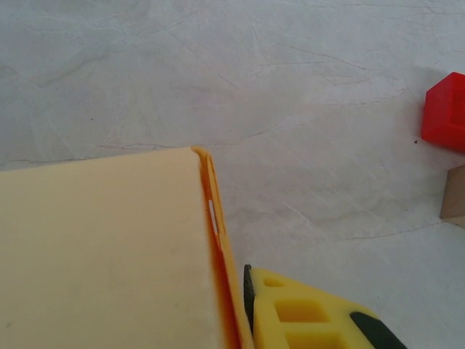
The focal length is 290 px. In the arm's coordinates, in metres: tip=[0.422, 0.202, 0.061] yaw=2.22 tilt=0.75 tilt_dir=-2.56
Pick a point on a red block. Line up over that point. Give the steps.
Red block: pixel (445, 111)
Spot straight below the gripper: (227, 275)
Error right in the image ≈ 0.111 m
Error up in the image ≈ 0.080 m
Image right, in the arm's axes = (cos(yaw), sin(yaw)) = (cos(2.22), sin(2.22)) = (-0.605, 0.797)
Image up, in the arm's axes = (-sin(yaw), cos(yaw)) = (-0.797, -0.605)
Move = error right * image right + error up * image up = 0.111 * (-0.605, 0.797) + 0.080 * (-0.797, -0.605) = (-0.131, 0.040) m
New position = tip + move = (0.422, 0.202) + (-0.131, 0.040) = (0.291, 0.242) m
Length of the move = sqrt((-0.131)^2 + 0.040^2) = 0.137 m
Lined up before moving (within 0.02 m)? 0.137 >= 0.02, so no
